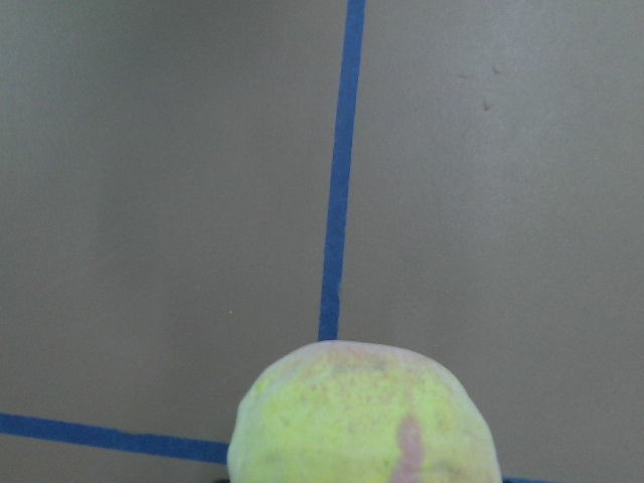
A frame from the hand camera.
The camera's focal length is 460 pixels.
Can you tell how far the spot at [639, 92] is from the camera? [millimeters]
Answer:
Roughly 244 mm.
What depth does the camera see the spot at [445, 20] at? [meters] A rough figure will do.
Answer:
Roughly 0.26 m.
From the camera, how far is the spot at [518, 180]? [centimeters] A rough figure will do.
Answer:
Roughly 24 cm.
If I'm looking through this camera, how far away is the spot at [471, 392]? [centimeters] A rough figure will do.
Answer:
Roughly 23 cm.
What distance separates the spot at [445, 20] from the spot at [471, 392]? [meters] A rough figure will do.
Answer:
Roughly 0.20 m.
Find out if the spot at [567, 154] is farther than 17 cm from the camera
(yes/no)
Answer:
Yes.
